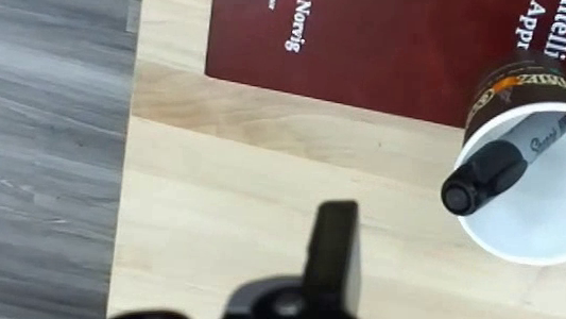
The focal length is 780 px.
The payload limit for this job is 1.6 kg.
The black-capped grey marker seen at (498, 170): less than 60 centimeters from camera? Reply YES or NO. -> YES
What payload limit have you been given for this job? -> My payload limit for this job is 1.6 kg.
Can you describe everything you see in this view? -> I'm looking down at a few things, including a dark red item with white lettering and a paper cup with a white inside and a dark printed outside. A marker is resting in the cup, and black parts that look like my gripper show at the bottom edge. A grey, wood-grained area is visible along the left.
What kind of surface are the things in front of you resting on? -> They're on a light-coloured wooden surface.
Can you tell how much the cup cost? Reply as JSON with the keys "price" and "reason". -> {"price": null, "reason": "I can't tell the cup's price from a photo."}
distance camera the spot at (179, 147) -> approximately 54.9 centimeters
